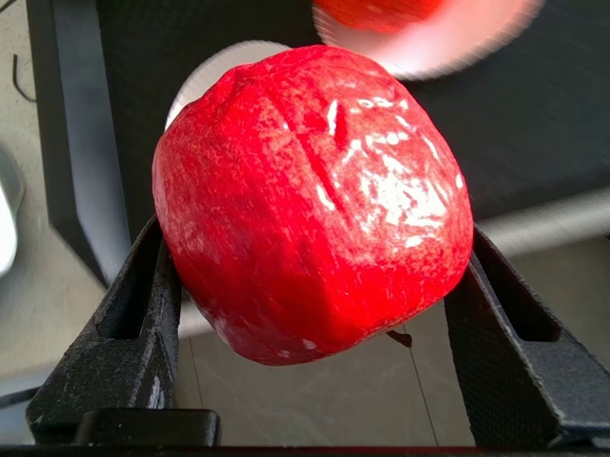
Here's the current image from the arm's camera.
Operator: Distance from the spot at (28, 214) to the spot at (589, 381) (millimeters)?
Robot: about 354 mm
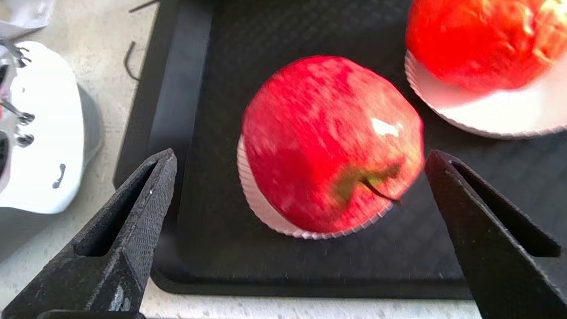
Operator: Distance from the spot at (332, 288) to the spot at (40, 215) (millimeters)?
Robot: about 214 mm
